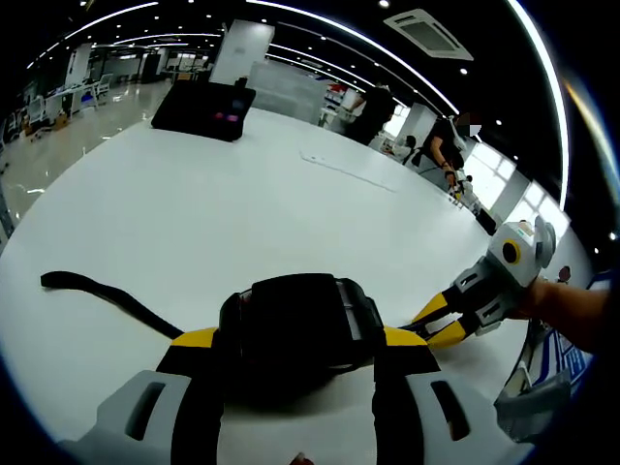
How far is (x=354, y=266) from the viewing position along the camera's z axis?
0.25 metres

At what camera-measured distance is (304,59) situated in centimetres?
452.5

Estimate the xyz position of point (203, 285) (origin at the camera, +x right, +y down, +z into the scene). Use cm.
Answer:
(-9.0, 4.4, 16.3)

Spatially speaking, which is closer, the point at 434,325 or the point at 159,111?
the point at 434,325

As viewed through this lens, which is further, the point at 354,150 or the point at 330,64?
the point at 330,64

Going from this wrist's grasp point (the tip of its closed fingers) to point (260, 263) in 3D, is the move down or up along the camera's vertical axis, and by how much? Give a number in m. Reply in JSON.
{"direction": "up", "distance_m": 0.031}

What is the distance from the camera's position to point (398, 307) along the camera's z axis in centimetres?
22.3

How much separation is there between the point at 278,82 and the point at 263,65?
5.57 inches

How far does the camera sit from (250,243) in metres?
0.22

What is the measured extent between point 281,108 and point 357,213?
912 mm

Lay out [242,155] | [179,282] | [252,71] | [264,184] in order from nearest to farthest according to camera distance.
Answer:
[179,282] < [264,184] < [242,155] < [252,71]

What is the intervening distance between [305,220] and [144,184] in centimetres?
24.7

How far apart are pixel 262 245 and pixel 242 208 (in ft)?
0.22

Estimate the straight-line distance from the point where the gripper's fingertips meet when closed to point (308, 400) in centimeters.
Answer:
6.6

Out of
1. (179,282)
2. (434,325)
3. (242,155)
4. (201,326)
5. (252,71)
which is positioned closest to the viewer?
(201,326)

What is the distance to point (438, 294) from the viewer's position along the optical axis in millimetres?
200

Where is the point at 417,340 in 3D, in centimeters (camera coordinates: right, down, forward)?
(5.5, 5.2, 8.1)

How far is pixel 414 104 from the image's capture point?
4.78 meters

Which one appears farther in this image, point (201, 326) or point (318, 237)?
point (318, 237)

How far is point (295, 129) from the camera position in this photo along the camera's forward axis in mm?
763

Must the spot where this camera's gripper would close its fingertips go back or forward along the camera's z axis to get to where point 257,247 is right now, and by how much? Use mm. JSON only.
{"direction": "forward", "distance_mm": 103}

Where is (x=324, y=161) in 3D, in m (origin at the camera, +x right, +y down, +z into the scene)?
(0.051, -0.203, 0.535)

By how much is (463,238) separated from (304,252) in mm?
703

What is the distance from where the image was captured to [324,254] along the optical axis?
9.81 inches

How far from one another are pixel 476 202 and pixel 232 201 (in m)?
5.21

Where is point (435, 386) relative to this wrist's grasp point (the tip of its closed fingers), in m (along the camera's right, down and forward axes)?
(0.043, -0.005, -0.069)

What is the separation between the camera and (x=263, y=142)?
0.49m
